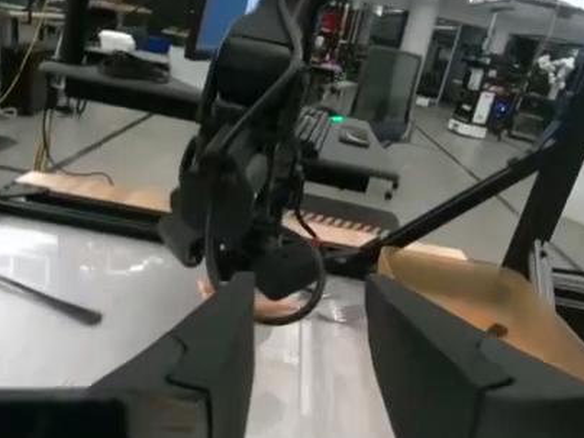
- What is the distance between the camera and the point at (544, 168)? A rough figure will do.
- Approx. 60 centimeters
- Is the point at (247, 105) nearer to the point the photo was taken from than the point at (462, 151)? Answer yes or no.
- Yes
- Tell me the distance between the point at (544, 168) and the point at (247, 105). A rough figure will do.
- Approx. 42 centimeters
